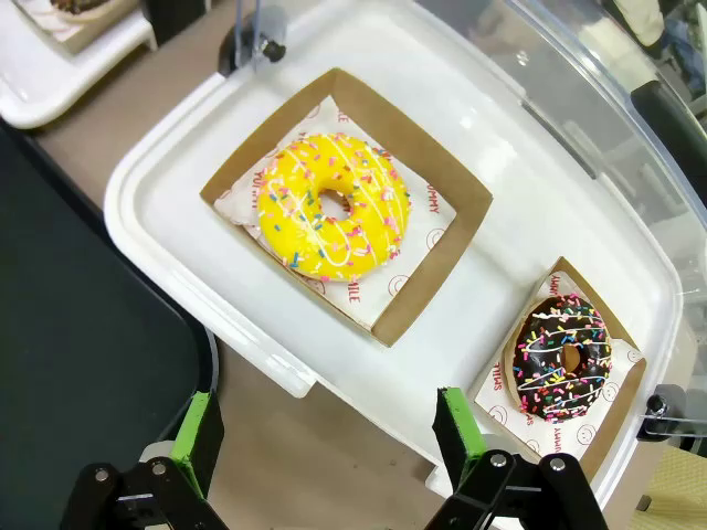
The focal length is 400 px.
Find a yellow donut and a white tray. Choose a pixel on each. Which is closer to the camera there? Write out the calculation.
Yellow donut: at (323, 247), depth ≈ 22.1 cm
White tray: at (389, 43), depth ≈ 30.2 cm
Compare the depths: 22.1 < 30.2
Answer: yellow donut
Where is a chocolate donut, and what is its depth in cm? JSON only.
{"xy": [556, 391], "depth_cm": 23.7}
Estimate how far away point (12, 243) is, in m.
0.208
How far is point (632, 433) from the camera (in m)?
0.265
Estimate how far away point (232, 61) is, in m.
0.220
